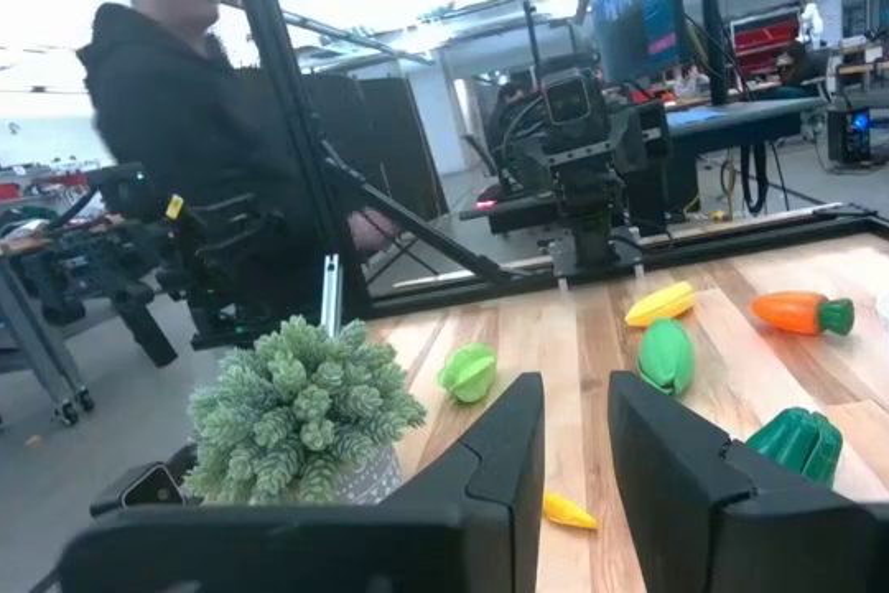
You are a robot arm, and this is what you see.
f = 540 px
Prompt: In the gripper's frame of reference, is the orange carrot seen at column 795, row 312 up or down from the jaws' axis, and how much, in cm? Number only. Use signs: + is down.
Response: 12.5

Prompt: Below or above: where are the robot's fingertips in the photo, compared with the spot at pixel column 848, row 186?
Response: below

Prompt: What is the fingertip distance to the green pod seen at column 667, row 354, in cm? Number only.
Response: 35.1

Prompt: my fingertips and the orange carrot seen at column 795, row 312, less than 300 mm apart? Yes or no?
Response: no

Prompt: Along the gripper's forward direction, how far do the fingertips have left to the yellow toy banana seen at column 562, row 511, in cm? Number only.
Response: 17.2

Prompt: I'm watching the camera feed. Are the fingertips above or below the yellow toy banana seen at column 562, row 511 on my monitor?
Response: above

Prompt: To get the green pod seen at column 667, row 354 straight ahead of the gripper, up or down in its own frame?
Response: down

